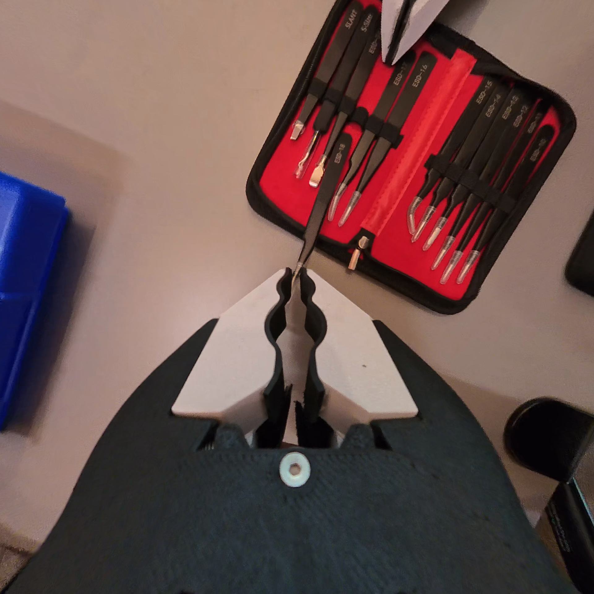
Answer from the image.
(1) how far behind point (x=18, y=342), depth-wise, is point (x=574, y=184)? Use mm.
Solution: 26
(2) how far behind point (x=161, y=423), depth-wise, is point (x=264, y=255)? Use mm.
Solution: 126
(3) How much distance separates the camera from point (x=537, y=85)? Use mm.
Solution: 166
